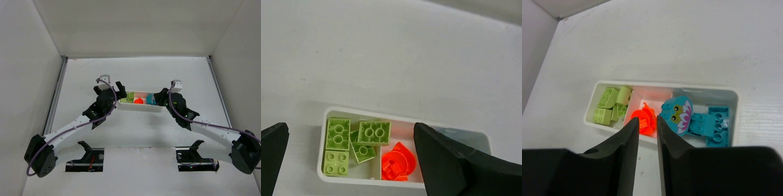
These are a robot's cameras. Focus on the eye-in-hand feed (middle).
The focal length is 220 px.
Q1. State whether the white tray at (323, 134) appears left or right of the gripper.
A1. left

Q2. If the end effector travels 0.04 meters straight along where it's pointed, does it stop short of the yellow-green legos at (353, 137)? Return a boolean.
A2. true

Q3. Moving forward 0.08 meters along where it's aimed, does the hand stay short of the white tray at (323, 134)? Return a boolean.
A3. false

